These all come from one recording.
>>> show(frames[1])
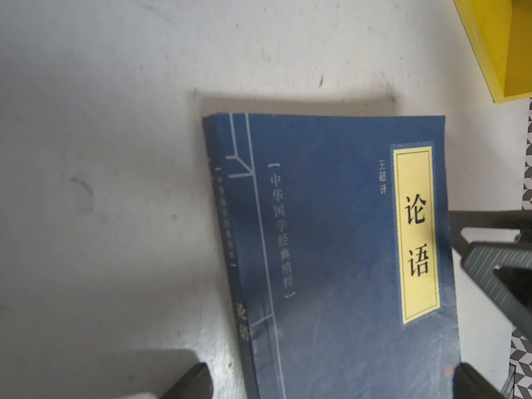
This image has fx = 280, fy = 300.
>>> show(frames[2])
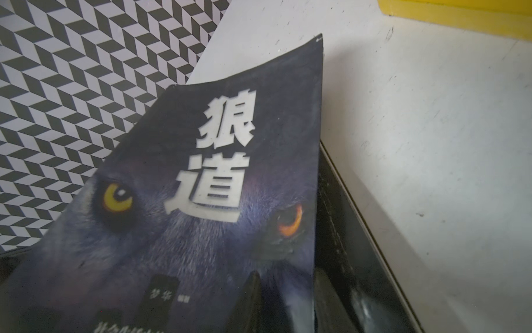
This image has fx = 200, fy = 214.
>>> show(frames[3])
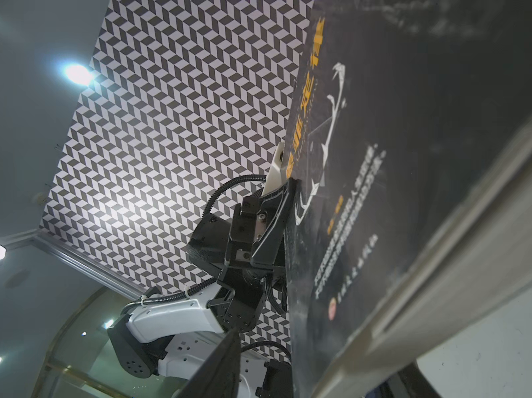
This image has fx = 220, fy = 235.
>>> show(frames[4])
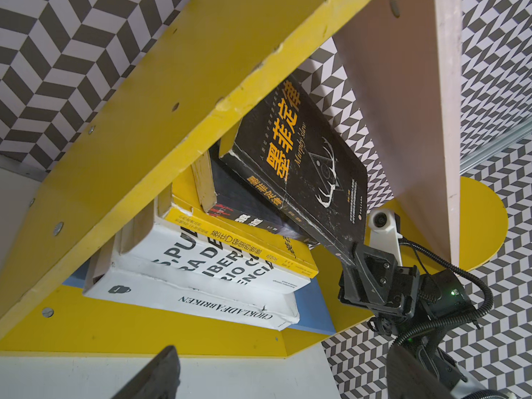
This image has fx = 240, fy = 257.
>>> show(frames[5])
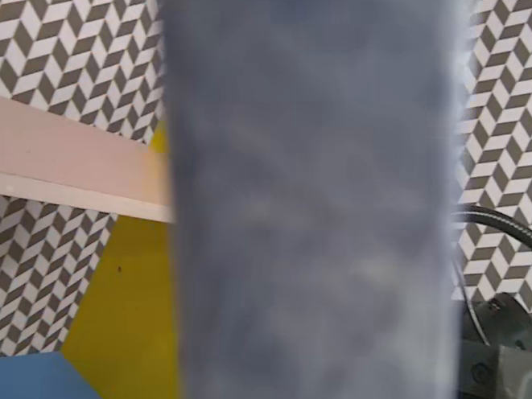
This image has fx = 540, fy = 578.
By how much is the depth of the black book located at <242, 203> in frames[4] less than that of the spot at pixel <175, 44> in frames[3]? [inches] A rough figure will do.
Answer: 15 in
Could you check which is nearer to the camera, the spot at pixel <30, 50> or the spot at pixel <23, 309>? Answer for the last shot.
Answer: the spot at pixel <30, 50>
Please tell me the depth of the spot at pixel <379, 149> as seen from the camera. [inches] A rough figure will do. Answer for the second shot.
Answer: around 5 in
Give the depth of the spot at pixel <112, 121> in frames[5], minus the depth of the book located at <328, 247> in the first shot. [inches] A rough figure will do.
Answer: 23 in
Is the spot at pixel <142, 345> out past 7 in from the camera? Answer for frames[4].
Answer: yes
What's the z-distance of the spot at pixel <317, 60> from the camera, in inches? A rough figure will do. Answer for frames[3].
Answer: around 6 in
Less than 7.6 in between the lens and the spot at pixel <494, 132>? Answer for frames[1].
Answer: no
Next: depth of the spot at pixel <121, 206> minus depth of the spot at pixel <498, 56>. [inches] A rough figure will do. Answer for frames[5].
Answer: around -14 in
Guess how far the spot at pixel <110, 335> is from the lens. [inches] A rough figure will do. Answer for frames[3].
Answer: around 16 in
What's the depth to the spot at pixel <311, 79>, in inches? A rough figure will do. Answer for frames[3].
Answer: around 6 in
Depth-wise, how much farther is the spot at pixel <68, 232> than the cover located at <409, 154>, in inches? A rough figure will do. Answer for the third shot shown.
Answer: around 27 in
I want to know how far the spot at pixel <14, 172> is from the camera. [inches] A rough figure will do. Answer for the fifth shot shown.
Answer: around 12 in
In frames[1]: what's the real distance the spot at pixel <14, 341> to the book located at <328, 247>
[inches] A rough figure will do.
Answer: around 4 in
